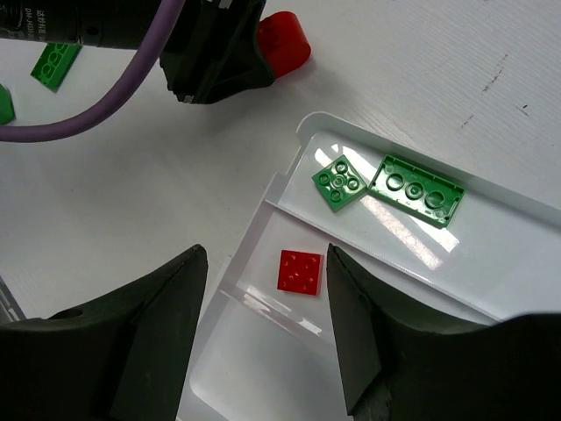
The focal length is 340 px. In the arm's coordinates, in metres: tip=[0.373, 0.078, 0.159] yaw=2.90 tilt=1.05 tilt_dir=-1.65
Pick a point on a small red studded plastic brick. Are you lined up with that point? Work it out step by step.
Small red studded plastic brick: pixel (301, 267)
Going straight down, the gripper lands at: (313, 259)
Error right in the image ~ -0.010 m
Error up in the image ~ -0.007 m
Image right, in the arm's axes = (cos(yaw), sin(yaw)) = (cos(2.90), sin(2.90)) = (-0.971, 0.239)
Image up, in the arm's axes = (-sin(yaw), cos(yaw)) = (-0.239, -0.971)
Move = error right * image right + error up * image up = -0.010 * (-0.971, 0.239) + (-0.007) * (-0.239, -0.971) = (0.011, 0.004) m
New position = tip + move = (0.373, 0.078) + (0.011, 0.004) = (0.384, 0.082) m
Length of the move = sqrt(0.011**2 + 0.004**2) = 0.012 m
Lined up (within 0.02 m)? 0.012 < 0.02, so yes
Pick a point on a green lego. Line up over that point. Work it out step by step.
Green lego: pixel (339, 183)
Going straight down, the gripper lands at: (313, 259)
Error right in the image ~ 0.022 m
Error up in the image ~ 0.059 m
Image right, in the arm's axes = (cos(yaw), sin(yaw)) = (cos(2.90), sin(2.90)) = (-0.971, 0.239)
Image up, in the arm's axes = (-sin(yaw), cos(yaw)) = (-0.239, -0.971)
Move = error right * image right + error up * image up = 0.022 * (-0.971, 0.239) + 0.059 * (-0.239, -0.971) = (-0.035, -0.052) m
New position = tip + move = (0.373, 0.078) + (-0.035, -0.052) = (0.338, 0.026) m
Length of the move = sqrt((-0.035)**2 + (-0.052)**2) = 0.063 m
Already lined up (within 0.02 m)? 0.063 >= 0.02, so no
